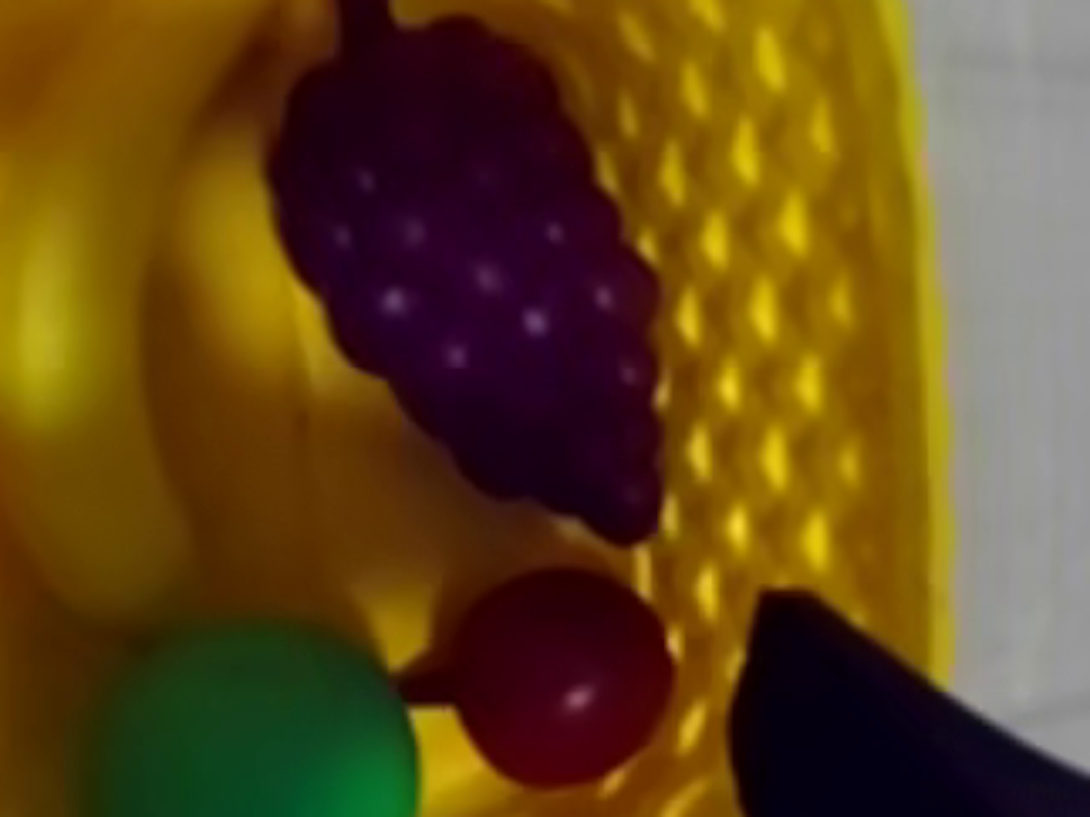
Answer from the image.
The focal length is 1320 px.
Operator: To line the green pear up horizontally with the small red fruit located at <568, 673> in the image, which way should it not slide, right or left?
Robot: Left
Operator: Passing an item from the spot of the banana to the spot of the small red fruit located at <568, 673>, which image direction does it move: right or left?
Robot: Right
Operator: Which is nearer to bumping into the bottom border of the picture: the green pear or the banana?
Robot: The green pear
